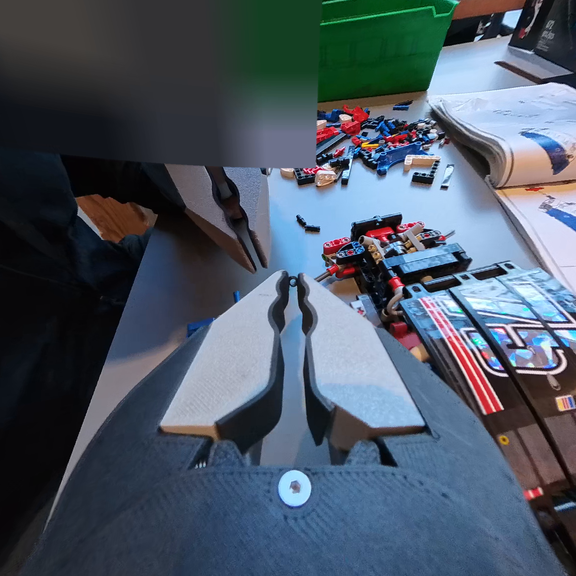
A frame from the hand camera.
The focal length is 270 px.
Query: Which sits closer to the camera, the point at (159, 222) or the point at (265, 259), in this frame?
Result: The point at (265, 259)
Query: Is the point at (479, 277) nearer the camera than the point at (523, 434) is?
Result: No
Query: Guess how far the point at (49, 204) is from the lens. Report lengths in millimetres.
Result: 246 mm
Query: What's the camera depth reading for the point at (545, 158) in millimetres?
Result: 259 mm
Query: please estimate depth for the point at (288, 340)
Report lengths in millimetres.
Result: 204 mm
Query: Distance of the point at (479, 277) relative to the point at (523, 434) in millimetres?
Result: 76 mm
